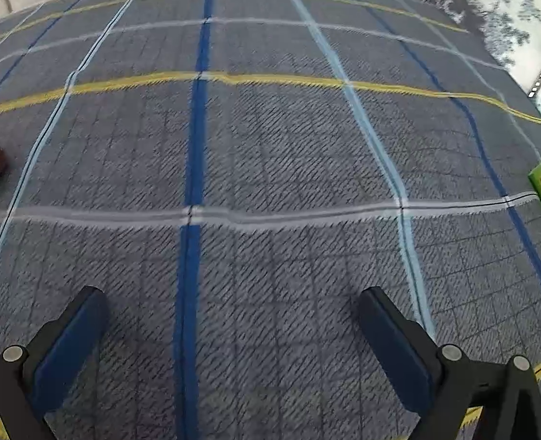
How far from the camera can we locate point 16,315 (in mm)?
93

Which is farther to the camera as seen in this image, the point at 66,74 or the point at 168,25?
the point at 168,25

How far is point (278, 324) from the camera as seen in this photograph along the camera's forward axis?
110 millimetres

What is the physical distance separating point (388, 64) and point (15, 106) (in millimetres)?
320

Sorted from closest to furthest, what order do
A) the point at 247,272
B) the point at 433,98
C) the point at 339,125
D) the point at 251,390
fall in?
the point at 251,390 < the point at 247,272 < the point at 339,125 < the point at 433,98

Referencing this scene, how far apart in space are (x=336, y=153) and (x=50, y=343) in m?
0.155

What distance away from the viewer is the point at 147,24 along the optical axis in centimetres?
22.7

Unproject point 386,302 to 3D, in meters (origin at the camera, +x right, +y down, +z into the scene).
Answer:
(0.042, 0.030, 0.099)

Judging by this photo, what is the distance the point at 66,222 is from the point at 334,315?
0.130 meters

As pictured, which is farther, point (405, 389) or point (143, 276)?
point (143, 276)

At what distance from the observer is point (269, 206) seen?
13.6cm

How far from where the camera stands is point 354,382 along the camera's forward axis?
0.333 feet

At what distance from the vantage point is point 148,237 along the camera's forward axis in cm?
12.2

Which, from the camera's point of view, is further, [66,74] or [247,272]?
[66,74]

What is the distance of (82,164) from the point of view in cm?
13.7

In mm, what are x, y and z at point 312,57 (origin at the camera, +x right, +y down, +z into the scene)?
(37, -128, 210)

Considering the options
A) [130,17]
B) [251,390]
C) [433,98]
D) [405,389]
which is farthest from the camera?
[130,17]

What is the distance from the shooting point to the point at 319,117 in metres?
0.172

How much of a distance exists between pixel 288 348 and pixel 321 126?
0.122 meters

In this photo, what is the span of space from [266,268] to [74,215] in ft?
0.313

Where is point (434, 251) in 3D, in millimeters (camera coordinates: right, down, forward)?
(84, 17, 134)

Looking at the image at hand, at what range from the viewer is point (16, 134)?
143mm

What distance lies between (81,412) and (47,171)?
0.129 metres
